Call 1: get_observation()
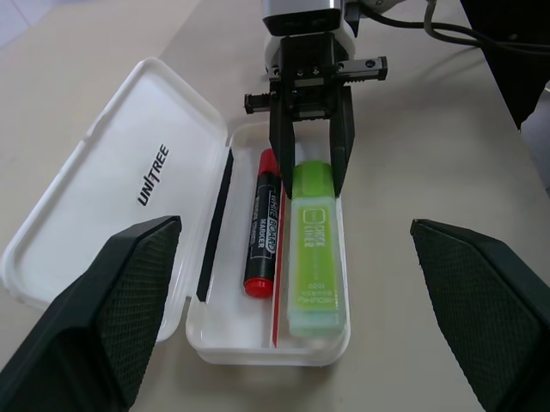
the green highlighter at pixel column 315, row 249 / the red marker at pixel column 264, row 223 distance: 4.9 cm
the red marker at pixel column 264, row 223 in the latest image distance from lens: 22.8 cm
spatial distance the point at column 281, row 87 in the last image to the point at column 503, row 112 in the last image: 18.7 cm
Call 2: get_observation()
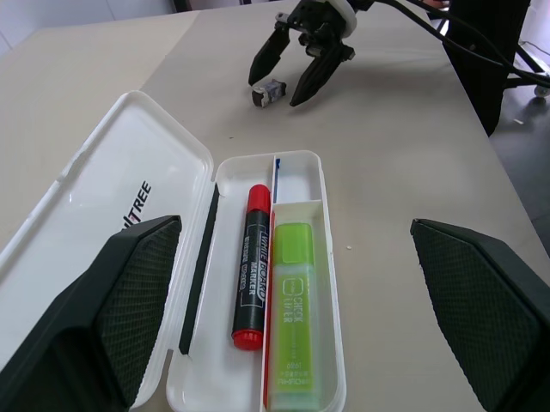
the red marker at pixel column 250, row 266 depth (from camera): 21.7 cm
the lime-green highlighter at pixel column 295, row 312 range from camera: 19.3 cm
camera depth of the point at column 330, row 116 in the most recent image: 33.7 cm
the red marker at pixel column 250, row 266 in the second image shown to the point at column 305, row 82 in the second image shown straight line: 21.1 cm
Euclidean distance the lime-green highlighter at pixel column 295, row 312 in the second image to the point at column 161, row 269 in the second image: 12.4 cm
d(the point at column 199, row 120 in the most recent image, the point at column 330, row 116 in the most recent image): 14.1 cm
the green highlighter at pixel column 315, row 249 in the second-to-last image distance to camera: 19.1 cm
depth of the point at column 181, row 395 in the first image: 17.4 cm
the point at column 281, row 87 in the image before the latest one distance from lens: 22.7 cm
